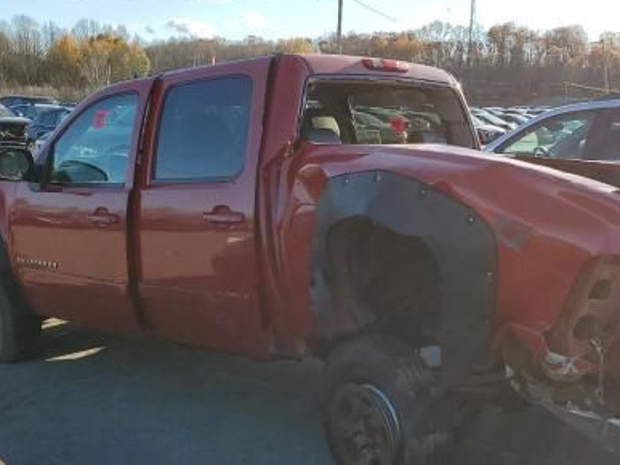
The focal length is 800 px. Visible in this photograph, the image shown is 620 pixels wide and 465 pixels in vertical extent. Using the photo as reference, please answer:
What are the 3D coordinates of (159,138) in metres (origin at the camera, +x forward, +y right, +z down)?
(4.70, -0.86, -0.53)

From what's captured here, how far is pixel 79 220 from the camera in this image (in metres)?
5.07

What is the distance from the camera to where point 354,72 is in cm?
441

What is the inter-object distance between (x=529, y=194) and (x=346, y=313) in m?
1.08

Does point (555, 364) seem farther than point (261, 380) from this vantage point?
No

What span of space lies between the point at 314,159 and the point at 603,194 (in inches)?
56.4

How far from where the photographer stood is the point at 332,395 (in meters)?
3.72

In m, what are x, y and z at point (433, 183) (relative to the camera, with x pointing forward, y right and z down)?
(3.14, 0.49, -0.19)

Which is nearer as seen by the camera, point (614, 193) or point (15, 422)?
point (614, 193)

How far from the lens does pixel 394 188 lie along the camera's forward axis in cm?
327

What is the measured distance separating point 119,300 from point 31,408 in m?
0.87

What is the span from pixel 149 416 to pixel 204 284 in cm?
102

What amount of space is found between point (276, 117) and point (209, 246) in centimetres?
77

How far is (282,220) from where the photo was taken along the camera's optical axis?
3.92 meters

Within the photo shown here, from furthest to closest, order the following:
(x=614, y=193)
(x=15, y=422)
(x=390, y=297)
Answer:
(x=15, y=422), (x=390, y=297), (x=614, y=193)

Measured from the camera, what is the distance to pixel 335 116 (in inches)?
178

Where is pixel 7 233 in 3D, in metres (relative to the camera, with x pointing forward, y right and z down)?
(5.67, -2.07, 0.01)

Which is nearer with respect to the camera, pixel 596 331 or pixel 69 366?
pixel 596 331

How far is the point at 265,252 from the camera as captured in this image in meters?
4.02

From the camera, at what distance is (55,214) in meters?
5.25

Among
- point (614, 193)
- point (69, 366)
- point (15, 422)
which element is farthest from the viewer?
point (69, 366)

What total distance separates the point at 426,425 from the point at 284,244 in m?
1.15

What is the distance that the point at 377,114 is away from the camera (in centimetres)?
479
